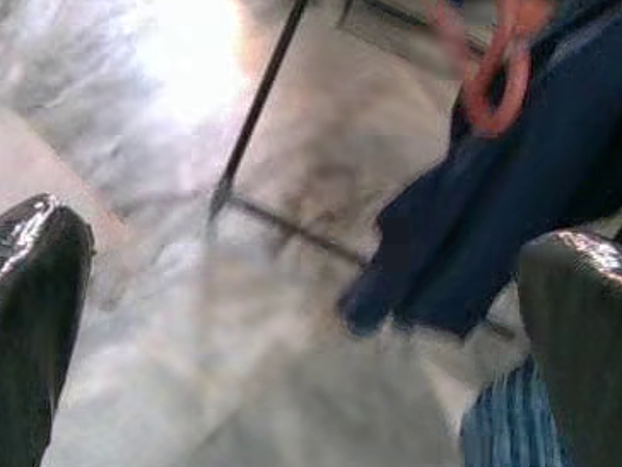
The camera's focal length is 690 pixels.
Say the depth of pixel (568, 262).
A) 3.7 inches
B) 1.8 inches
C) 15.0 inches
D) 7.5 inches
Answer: A
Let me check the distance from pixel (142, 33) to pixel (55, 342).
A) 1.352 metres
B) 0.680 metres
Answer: A
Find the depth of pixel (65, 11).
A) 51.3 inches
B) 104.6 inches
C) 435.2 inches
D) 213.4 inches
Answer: A
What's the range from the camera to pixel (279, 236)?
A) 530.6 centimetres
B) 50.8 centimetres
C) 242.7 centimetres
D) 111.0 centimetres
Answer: D
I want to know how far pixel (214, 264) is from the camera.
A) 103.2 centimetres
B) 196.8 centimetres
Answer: A
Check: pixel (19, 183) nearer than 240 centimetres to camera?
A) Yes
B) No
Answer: A
